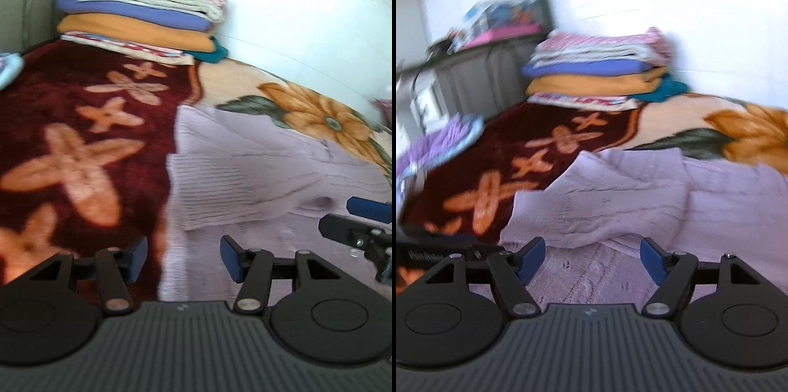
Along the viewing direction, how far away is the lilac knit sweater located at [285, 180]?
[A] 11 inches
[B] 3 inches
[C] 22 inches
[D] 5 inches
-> [A] 11 inches
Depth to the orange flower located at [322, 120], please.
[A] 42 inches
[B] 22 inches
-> [B] 22 inches
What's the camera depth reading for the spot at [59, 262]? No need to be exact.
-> 3 inches
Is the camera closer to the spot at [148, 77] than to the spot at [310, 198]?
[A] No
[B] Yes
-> [A] No
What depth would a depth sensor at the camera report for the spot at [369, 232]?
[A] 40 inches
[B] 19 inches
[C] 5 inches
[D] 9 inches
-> [C] 5 inches
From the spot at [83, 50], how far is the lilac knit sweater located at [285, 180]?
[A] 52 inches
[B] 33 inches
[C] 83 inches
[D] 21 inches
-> [D] 21 inches
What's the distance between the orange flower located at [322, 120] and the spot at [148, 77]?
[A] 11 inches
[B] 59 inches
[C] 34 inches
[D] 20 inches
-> [D] 20 inches
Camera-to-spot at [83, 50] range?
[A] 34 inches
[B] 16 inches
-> [B] 16 inches
